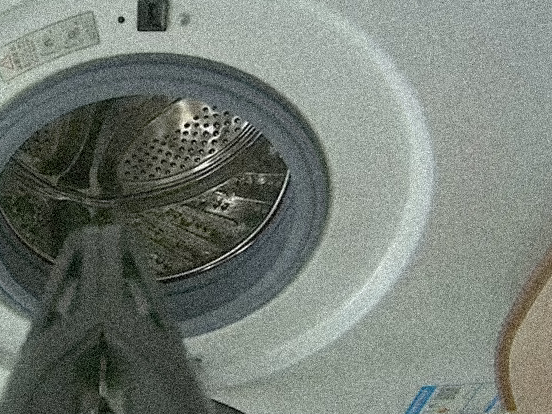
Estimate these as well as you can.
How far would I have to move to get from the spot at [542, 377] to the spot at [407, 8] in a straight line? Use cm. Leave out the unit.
37.8

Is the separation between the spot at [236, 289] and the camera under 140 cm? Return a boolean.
true

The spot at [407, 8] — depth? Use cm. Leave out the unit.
43.5

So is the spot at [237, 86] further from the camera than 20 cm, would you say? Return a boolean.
true

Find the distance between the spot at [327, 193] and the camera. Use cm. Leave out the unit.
55.3

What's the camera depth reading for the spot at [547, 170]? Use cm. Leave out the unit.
56.7

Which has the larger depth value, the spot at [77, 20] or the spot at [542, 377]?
spot at [542, 377]

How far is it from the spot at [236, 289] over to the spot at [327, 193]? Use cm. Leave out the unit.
15.5

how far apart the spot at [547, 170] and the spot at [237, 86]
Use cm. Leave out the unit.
28.0

